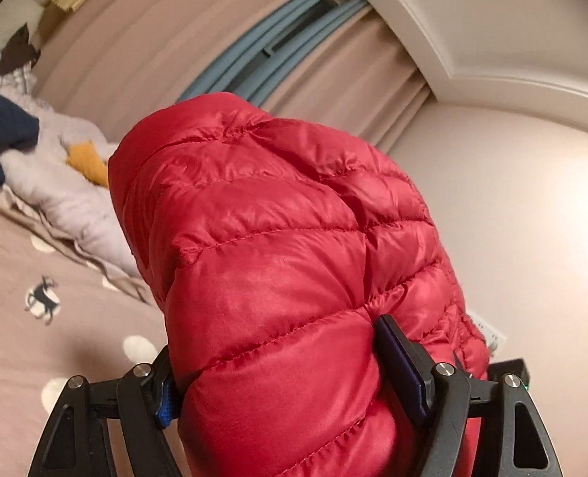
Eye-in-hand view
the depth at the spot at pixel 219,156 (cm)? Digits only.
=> 9.9
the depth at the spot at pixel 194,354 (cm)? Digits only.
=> 6.2
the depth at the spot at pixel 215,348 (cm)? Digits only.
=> 6.3
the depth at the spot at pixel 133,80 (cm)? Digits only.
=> 95.5
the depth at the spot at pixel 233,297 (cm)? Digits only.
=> 7.0
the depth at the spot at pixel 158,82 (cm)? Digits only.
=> 101.9
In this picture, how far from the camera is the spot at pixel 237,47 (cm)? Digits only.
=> 108.8
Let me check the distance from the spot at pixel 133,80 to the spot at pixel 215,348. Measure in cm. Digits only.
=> 147.8
